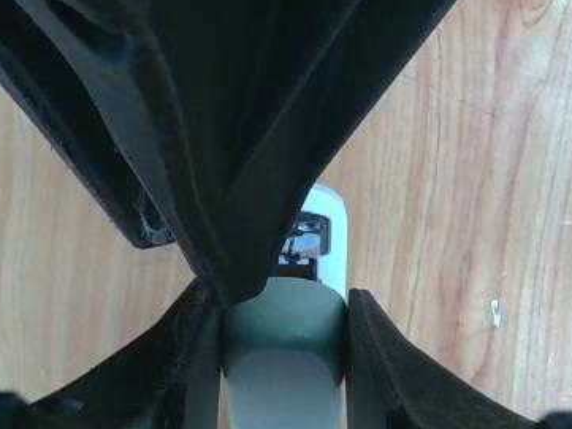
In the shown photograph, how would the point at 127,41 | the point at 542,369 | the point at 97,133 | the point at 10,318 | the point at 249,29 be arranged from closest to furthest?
the point at 127,41, the point at 249,29, the point at 97,133, the point at 542,369, the point at 10,318

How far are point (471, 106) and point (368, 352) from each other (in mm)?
138

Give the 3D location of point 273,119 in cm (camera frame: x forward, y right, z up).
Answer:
(9.2, -0.2, 1.4)

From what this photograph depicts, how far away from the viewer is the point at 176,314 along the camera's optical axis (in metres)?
0.116

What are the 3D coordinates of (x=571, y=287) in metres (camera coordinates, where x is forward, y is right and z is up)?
(0.209, 0.097, -0.025)

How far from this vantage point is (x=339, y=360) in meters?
0.131

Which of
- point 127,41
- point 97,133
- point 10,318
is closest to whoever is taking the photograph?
point 127,41

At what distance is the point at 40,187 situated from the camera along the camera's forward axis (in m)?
0.237

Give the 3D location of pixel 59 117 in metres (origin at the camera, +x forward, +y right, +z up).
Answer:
(0.103, -0.038, 0.016)

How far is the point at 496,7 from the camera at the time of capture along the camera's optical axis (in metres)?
0.210

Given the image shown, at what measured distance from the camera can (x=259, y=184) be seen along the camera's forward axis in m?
0.104

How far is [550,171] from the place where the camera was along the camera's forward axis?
0.209 m

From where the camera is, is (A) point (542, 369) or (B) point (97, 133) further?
(A) point (542, 369)

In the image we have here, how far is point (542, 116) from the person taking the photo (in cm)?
20.9

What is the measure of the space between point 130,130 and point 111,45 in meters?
0.017

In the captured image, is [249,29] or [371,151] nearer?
[249,29]

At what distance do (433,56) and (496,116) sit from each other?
1.18 inches

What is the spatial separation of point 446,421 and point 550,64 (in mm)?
172

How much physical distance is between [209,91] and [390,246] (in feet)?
0.479

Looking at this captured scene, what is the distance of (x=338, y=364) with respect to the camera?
13.1 cm

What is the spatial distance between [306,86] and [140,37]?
0.047m

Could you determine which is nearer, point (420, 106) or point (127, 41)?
point (127, 41)

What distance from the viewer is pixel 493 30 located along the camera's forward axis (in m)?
0.210
